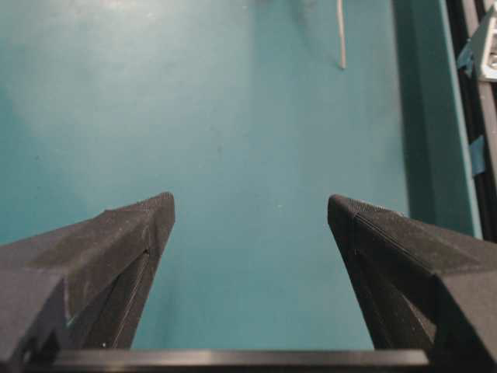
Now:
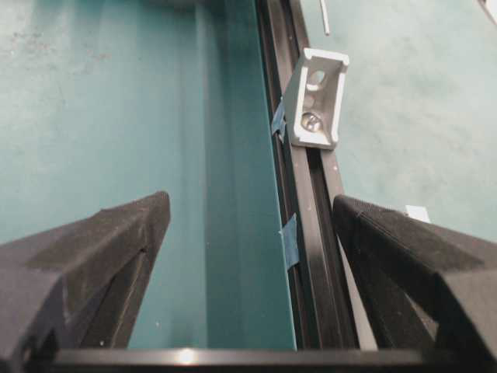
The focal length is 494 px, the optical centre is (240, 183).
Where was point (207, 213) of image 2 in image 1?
[404, 132]
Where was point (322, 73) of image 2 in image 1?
out of view
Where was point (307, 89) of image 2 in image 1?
[493, 33]
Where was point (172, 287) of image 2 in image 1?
[383, 187]
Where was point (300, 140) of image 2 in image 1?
[486, 76]
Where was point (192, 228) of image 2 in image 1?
[393, 144]
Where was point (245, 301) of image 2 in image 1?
[436, 198]
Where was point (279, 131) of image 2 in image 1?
[465, 67]
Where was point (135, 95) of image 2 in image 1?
[340, 37]
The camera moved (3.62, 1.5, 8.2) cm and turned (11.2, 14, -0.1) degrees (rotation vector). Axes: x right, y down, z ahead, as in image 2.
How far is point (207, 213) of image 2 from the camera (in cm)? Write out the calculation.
Same point in image 1: (404, 132)
Lens distortion: small
With the camera's turn undone = (404, 132) rotated by (-11.2, -14, 0.1) degrees = (277, 230)
Shift in x = 277 - 207 = 70 px
Pixels from centre = 277 - 240 = 37 px
Depth = (focal length * move right - pixels from centre * move ahead) / shift = (494 * 3.62 - 37 * 8.2) / 70 = (1788.28 - 303.4) / 70 = 1484.88 / 70 = 21.2 cm
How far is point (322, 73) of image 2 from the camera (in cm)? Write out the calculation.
Same point in image 1: out of view, so can't triangulate
Depth by eye ≈ 20.4 cm
